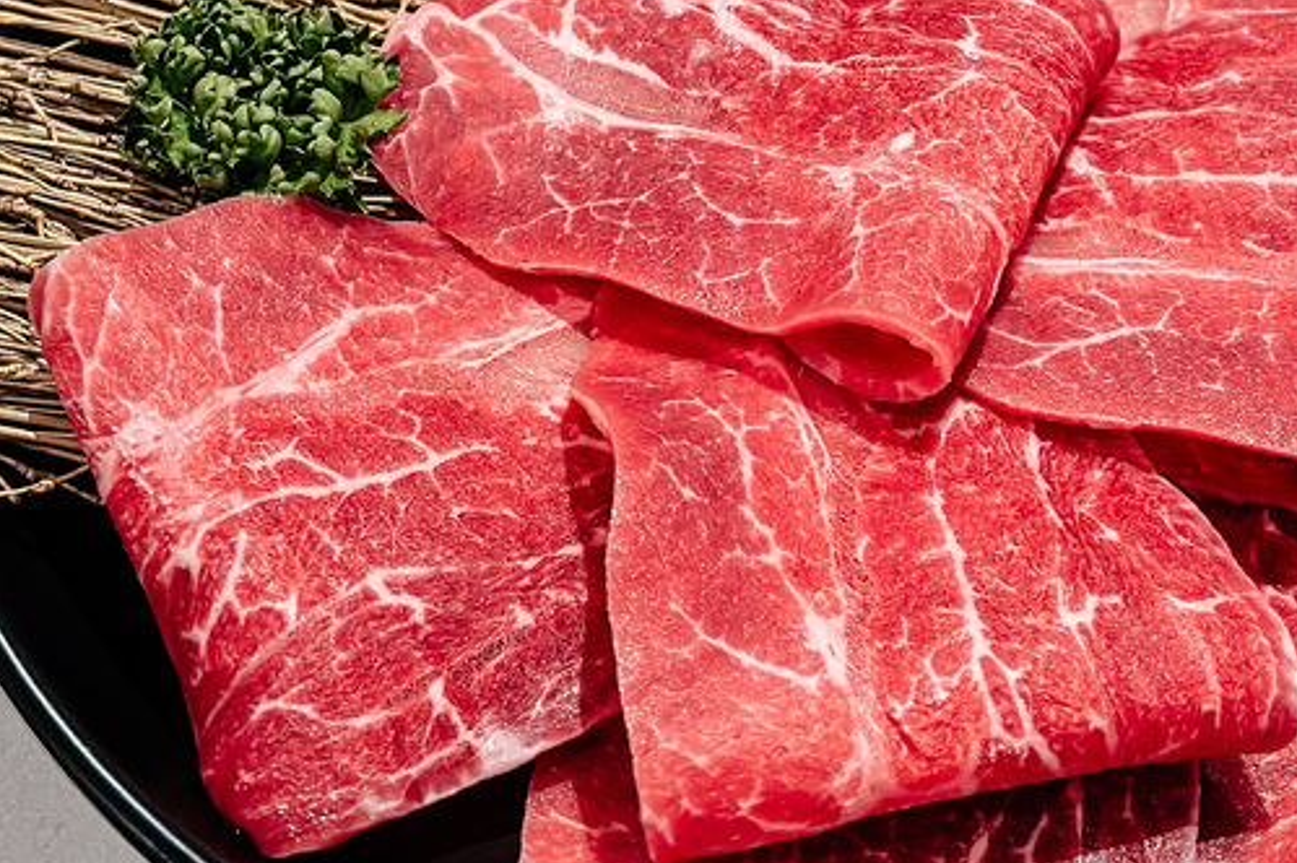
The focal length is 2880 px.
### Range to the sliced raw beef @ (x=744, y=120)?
about 17.4 in

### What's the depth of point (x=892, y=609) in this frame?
about 15.6 in

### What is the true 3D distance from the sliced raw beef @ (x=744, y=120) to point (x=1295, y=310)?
about 3.4 in

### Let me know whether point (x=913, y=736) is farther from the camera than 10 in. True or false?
true

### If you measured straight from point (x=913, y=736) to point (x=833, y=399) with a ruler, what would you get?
about 2.2 in

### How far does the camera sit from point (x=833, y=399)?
about 16.5 in

